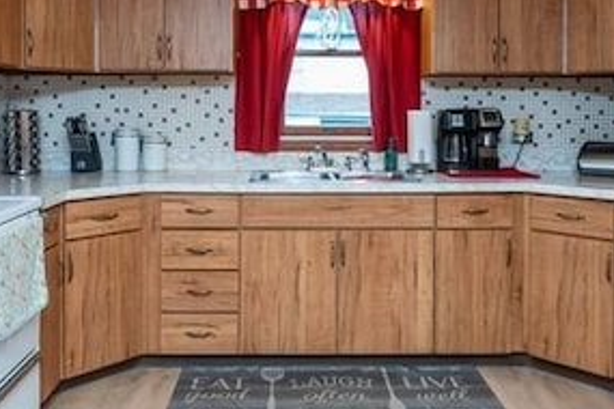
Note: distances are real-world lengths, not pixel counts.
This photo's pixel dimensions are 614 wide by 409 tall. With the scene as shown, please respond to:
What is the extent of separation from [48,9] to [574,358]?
282 cm

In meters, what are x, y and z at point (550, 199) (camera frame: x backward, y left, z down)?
(-3.02, -1.07, -0.04)

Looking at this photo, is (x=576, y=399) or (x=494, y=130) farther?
(x=494, y=130)

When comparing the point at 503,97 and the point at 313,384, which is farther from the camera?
the point at 503,97

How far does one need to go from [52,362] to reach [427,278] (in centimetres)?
161

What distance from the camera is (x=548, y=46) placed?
3.34m

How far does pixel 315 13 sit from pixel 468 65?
34.5 inches

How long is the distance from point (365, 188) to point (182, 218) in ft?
2.72

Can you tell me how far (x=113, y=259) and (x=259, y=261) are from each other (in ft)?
2.08

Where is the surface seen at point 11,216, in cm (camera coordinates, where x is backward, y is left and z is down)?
(-218, 94, 3)

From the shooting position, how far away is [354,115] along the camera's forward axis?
371 cm

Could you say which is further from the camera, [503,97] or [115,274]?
[503,97]

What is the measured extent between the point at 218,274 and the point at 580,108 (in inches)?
83.7

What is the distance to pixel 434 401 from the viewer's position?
284 centimetres

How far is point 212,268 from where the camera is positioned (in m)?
3.10

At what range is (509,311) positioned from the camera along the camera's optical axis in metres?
3.17

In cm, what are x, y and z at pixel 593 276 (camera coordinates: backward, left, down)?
(-292, -120, 29)

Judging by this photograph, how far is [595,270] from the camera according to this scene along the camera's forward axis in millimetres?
2908

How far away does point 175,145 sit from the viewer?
142 inches

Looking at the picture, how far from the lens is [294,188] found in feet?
10.0

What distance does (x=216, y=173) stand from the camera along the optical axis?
11.5ft
